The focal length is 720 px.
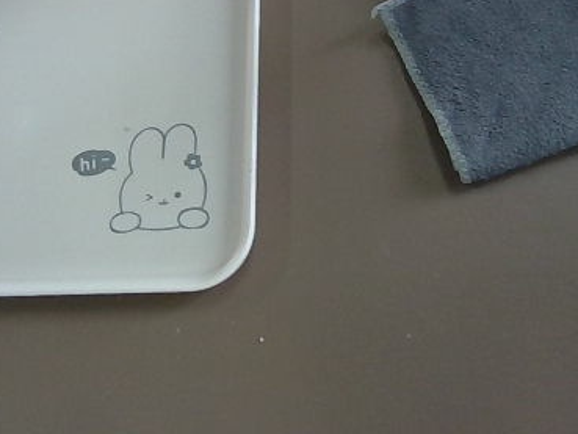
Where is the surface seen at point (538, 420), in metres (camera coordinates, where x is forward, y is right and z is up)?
(0.341, 0.113, -0.092)

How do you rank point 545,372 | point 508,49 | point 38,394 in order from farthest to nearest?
point 38,394, point 508,49, point 545,372

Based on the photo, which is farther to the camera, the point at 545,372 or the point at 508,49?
the point at 508,49

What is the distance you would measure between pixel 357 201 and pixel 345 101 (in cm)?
5.8

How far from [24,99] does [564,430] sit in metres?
0.35

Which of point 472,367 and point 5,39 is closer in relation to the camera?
point 472,367

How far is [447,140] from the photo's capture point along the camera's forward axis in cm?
36.5

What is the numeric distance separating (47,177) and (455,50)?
0.811 feet

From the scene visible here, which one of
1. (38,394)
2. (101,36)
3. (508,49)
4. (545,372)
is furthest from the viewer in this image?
(101,36)

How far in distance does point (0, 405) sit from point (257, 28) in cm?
25.5

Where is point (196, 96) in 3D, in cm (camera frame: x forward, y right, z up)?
(42.0, -5.4, 7.1)

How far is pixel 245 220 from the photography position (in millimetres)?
390

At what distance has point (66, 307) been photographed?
0.41m

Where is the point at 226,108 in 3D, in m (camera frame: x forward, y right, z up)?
(0.413, -0.036, 0.062)

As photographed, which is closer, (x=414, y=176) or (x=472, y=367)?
(x=472, y=367)

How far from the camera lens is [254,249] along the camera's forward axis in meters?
0.39

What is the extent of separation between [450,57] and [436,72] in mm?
11

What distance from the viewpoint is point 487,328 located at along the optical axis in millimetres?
355

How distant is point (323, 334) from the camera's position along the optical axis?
37.3cm

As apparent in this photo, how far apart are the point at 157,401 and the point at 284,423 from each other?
0.07 metres

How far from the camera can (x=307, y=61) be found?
409mm

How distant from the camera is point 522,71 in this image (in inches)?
14.51

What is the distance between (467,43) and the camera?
1.243 ft
